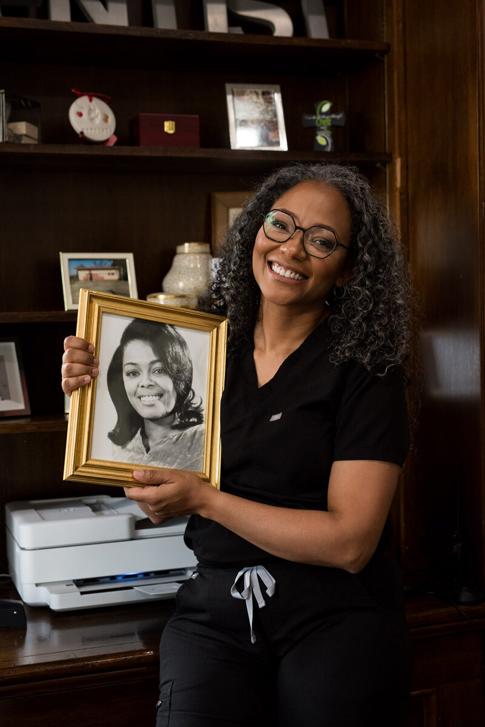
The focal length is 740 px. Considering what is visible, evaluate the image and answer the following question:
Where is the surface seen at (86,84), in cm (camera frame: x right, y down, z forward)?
(-48, -86, 228)

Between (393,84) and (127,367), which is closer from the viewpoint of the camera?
(127,367)

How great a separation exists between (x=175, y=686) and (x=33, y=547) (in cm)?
64

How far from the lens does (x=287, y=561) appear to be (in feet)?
4.74

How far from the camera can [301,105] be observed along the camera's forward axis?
2.48 metres

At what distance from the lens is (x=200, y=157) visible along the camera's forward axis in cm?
210

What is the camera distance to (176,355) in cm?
146

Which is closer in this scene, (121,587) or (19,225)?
(121,587)

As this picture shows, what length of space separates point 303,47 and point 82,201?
0.81 m

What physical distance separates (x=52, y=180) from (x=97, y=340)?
1064 mm

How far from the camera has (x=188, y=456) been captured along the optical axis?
1.42m

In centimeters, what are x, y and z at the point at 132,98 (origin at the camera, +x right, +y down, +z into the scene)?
(-35, -83, 232)

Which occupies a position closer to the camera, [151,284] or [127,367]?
[127,367]

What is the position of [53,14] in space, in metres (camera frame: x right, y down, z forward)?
(-0.53, -0.97, 2.07)

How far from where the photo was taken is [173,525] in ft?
6.47

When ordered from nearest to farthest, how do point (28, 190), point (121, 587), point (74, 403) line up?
1. point (74, 403)
2. point (121, 587)
3. point (28, 190)

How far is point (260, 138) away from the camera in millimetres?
2279

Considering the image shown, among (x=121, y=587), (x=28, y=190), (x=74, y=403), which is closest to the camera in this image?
(x=74, y=403)

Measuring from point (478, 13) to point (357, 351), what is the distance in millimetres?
1045

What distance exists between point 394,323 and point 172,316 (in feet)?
1.50

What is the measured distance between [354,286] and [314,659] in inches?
29.0

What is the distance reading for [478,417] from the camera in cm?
199

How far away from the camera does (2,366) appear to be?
217cm
